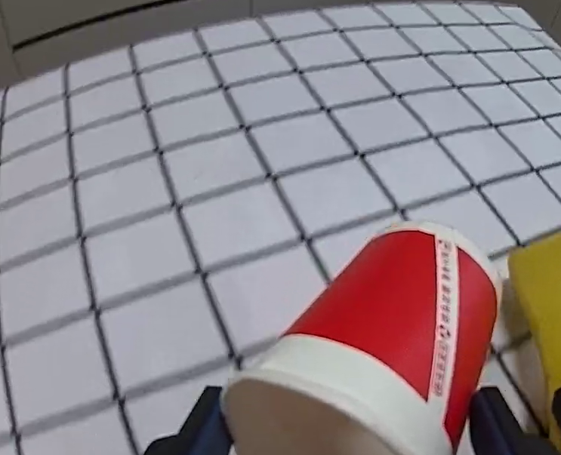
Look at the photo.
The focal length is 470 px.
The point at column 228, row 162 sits 23.1 centimeters from the camera.
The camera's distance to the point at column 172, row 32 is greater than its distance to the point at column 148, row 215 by 119.0 centimeters.
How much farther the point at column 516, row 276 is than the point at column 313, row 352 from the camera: 7.4 centimeters.
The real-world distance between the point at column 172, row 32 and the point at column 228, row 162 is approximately 136.2 centimeters.
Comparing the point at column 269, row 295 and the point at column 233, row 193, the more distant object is the point at column 233, row 193.
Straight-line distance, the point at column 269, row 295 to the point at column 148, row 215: 7.1 centimeters.
